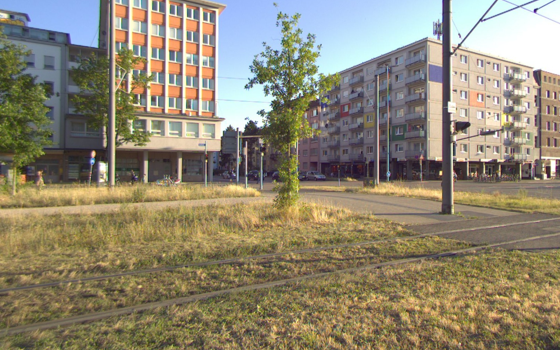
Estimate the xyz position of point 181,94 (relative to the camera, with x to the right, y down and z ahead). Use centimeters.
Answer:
(-1239, -980, 4615)

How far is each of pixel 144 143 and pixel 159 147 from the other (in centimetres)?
285

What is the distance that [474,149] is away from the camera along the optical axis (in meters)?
58.6

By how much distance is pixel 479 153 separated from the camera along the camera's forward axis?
59.3 metres

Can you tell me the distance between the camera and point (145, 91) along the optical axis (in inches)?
1747

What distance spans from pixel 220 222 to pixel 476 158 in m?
64.7

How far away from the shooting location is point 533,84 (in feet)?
219

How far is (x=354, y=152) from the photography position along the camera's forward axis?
67.2 m

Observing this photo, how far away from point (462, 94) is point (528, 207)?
172 feet

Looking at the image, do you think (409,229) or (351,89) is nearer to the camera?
(409,229)

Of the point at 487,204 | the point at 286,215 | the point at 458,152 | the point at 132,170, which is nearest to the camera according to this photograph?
the point at 286,215

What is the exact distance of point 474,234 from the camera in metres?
7.89

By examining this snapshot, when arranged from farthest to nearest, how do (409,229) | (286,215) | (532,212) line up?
(532,212) > (286,215) > (409,229)

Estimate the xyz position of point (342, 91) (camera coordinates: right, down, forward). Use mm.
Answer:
(12775, -16292, 72248)

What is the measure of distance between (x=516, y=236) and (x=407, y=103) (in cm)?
5306

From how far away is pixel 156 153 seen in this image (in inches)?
2011

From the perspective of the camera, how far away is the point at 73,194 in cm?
1525

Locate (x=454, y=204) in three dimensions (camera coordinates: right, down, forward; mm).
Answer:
(6608, 1069, 13373)

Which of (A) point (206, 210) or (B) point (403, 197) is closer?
(A) point (206, 210)

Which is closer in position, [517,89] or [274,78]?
[274,78]

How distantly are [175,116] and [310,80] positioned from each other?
38.6 meters

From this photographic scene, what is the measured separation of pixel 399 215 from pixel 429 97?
4867cm

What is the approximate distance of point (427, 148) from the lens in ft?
176
